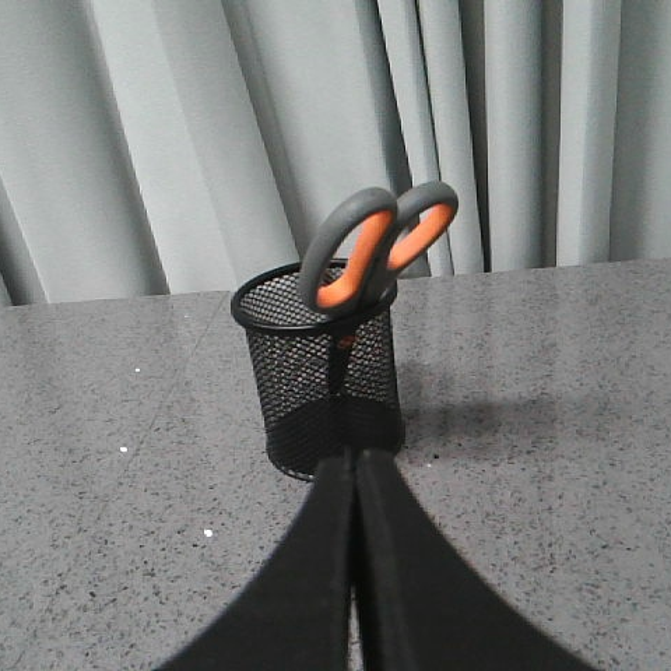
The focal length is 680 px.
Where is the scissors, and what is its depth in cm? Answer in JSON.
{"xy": [378, 257], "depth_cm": 30.3}
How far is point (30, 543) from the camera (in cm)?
35.2
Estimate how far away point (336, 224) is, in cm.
27.7
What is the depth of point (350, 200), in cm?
27.7
